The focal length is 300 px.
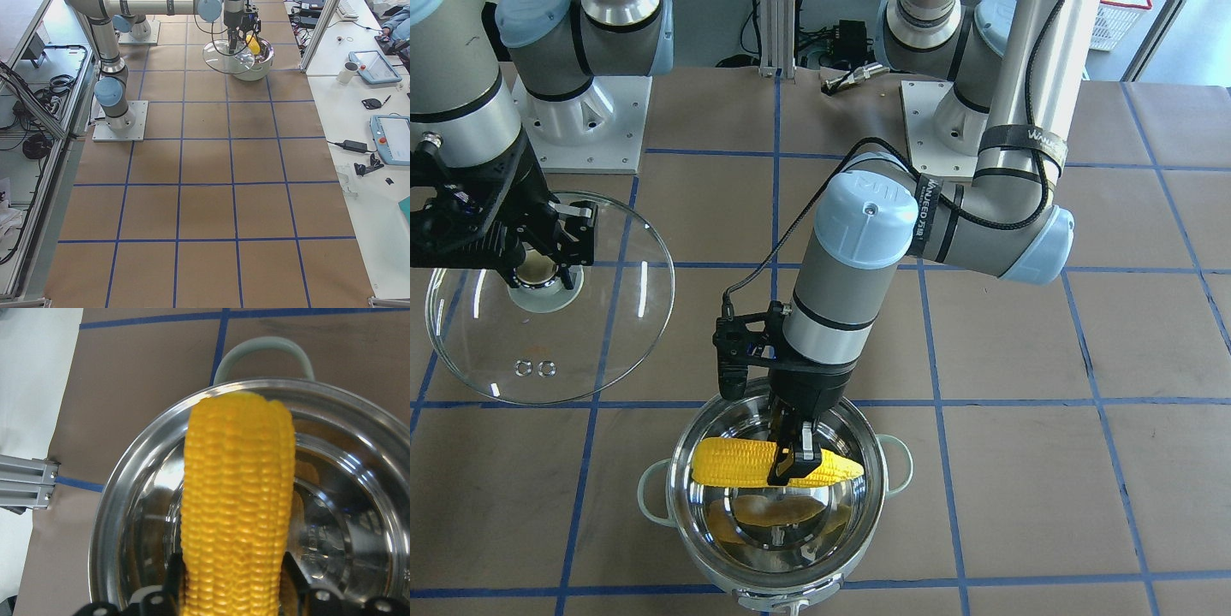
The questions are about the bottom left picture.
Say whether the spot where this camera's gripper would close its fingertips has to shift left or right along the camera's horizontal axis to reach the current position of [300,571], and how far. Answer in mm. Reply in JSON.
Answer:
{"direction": "right", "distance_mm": 30}

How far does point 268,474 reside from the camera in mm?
132

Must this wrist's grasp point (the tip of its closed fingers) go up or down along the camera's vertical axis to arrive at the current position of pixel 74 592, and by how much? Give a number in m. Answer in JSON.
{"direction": "down", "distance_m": 0.110}

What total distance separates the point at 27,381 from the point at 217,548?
53.8 centimetres

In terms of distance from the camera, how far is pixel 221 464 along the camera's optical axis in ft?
0.43

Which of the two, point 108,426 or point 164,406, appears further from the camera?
point 108,426

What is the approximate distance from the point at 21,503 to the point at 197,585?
34.1 cm

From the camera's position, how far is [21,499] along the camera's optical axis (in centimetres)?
38.2

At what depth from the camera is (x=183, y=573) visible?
13.9 cm

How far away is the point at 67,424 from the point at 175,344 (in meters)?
0.19

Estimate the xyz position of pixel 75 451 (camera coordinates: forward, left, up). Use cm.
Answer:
(41.5, 18.5, 1.4)

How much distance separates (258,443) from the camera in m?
0.13

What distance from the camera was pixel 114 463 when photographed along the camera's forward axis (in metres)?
0.39

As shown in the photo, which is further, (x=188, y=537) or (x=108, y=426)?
(x=108, y=426)

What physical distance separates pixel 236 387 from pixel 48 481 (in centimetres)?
32.7

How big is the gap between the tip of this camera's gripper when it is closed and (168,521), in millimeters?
125

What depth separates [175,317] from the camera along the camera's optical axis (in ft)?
1.28

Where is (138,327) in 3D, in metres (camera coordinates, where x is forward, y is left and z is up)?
(0.408, 0.096, 0.184)

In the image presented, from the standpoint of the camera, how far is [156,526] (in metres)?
0.27

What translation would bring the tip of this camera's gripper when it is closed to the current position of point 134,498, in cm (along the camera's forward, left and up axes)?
(8.0, 7.1, 2.9)

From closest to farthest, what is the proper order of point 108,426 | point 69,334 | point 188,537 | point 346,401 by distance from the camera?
point 188,537
point 346,401
point 108,426
point 69,334

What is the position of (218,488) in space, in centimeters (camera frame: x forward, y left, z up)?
(13.4, -0.5, -1.3)

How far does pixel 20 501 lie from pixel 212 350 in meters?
0.31

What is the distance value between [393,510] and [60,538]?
387 mm

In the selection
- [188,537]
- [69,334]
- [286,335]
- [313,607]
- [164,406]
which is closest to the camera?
[313,607]

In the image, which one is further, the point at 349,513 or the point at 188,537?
the point at 349,513

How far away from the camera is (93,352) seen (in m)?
0.43
